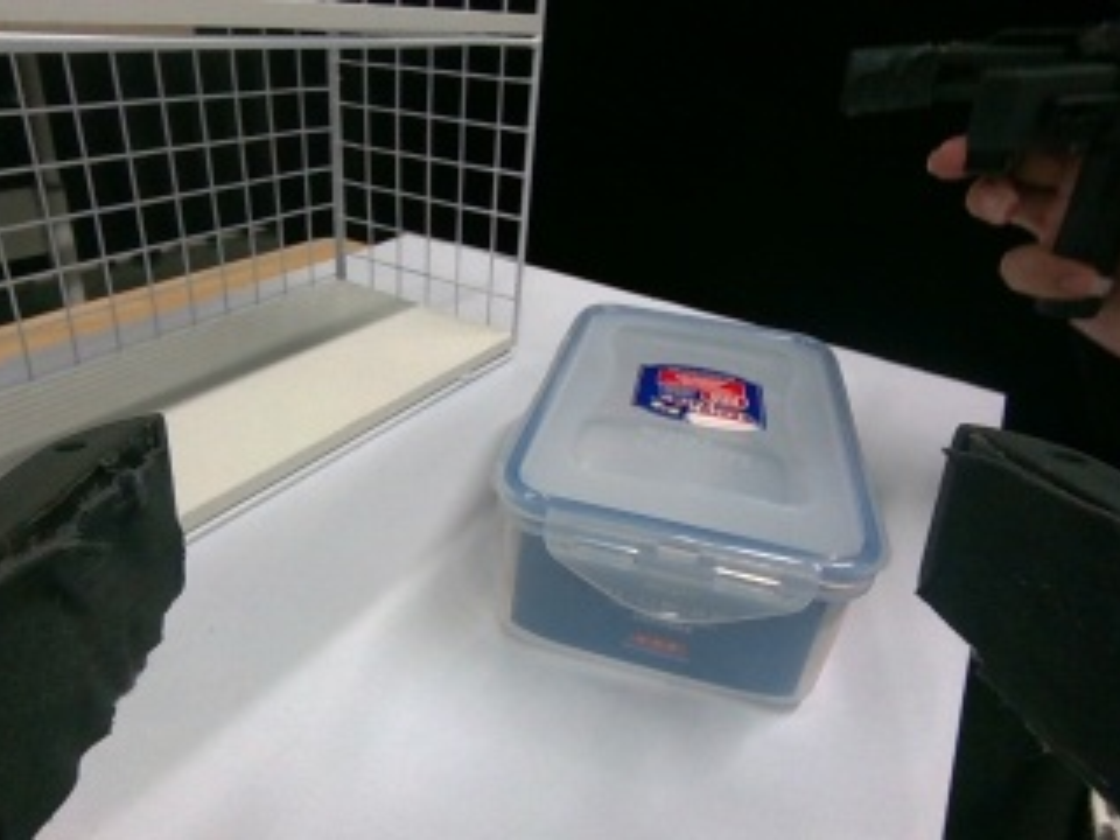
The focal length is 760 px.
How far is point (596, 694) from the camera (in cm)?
25.9
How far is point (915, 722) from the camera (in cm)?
25.6
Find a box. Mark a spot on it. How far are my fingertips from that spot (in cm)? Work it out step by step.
Where the fingertips would meet: pixel (544, 470), depth ~ 11.4 cm
Box: pixel (691, 491), depth ~ 25.7 cm
Forward = object depth - fingertip depth = 25.7 - 11.4 = 14.3 cm
Right of the fingertips ~ 6.2 cm
Down from the fingertips ~ 1.7 cm
Distance = sqrt(forward**2 + right**2 + down**2) = sqrt(14.3**2 + 6.2**2 + 1.7**2) = 15.7 cm
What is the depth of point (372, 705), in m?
0.250
